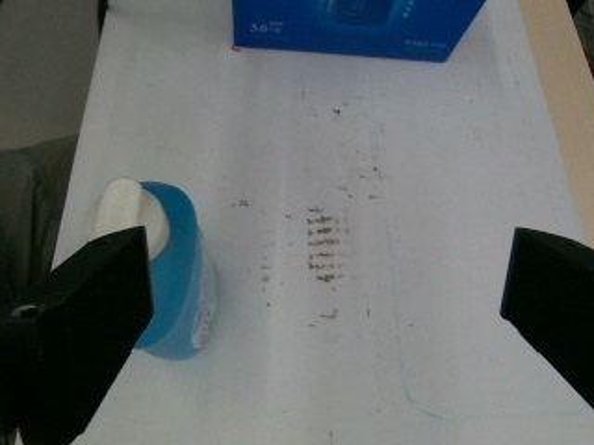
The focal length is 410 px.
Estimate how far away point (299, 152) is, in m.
0.405
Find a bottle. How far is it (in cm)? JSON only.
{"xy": [169, 269], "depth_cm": 19.2}
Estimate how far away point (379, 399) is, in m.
0.329
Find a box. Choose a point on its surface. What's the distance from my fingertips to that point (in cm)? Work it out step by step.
Where the fingertips would meet: pixel (320, 245), depth ≈ 11.2 cm
Box: pixel (355, 28), depth ≈ 42.0 cm
Forward = object depth - fingertip depth = 42.0 - 11.2 = 30.8 cm
Right of the fingertips ≈ 6.1 cm
Down from the fingertips ≈ -20.9 cm
Straight-line distance = sqrt(forward^2 + right^2 + down^2) = sqrt(30.8^2 + 6.1^2 + (-20.9)^2) = 37.7 cm
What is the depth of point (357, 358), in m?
0.339
